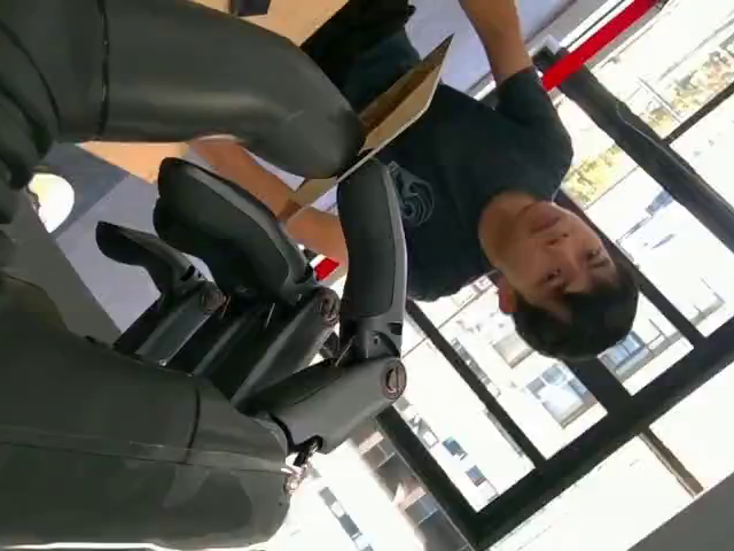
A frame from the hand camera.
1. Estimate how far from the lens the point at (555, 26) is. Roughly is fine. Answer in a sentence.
It's about 8 ft away.
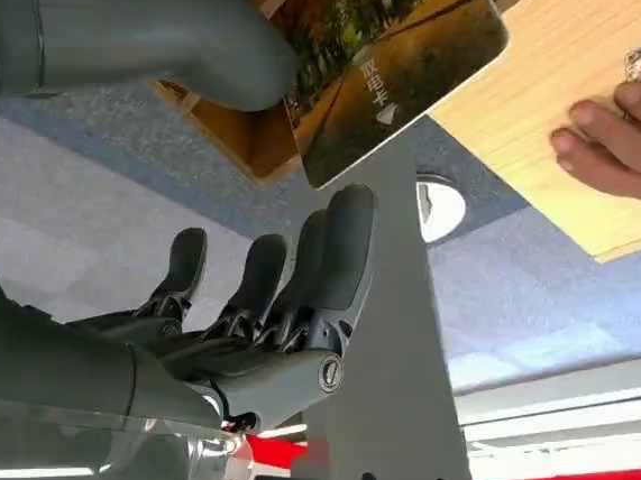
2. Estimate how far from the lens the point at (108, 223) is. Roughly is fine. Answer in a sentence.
It's about 5 ft away.
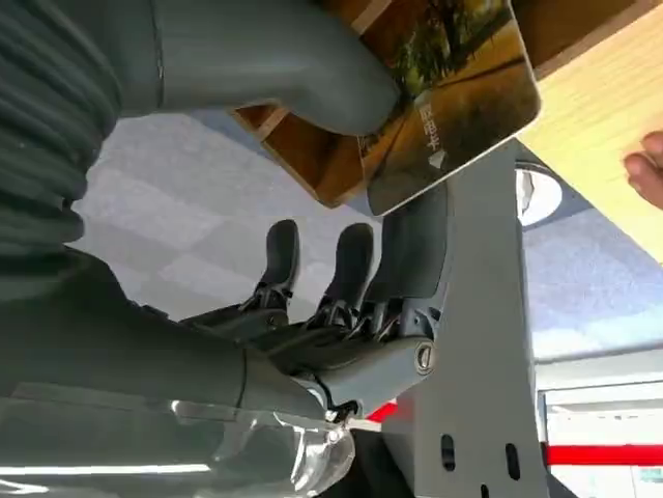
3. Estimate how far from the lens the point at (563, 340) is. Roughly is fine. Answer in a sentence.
It's about 9 ft away.
